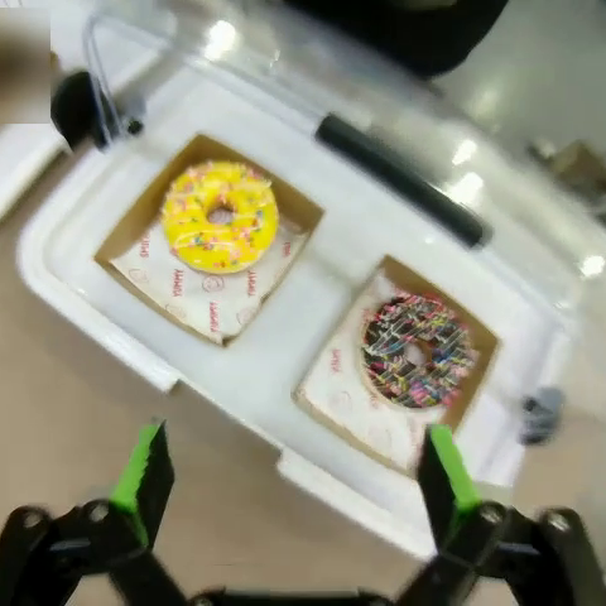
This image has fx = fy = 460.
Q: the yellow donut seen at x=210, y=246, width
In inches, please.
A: Approximately 3.6 inches
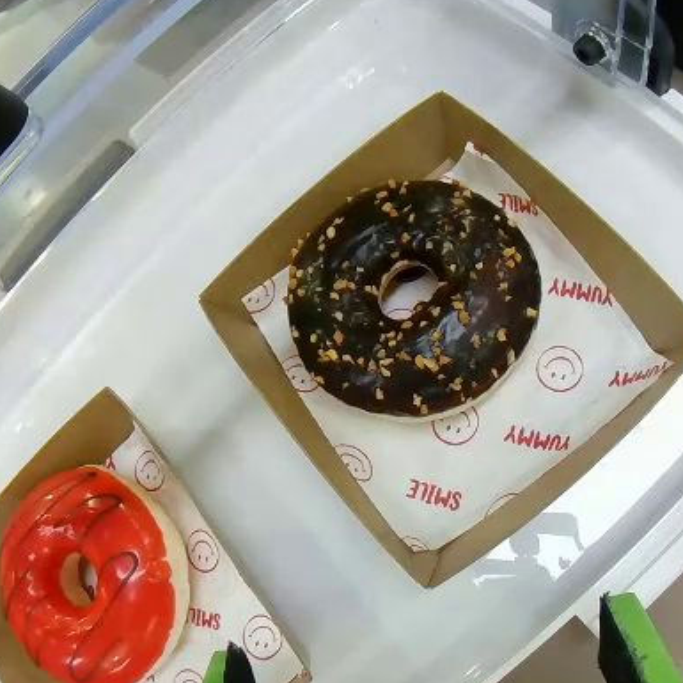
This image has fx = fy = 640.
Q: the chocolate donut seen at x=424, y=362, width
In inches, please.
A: Approximately 3.6 inches
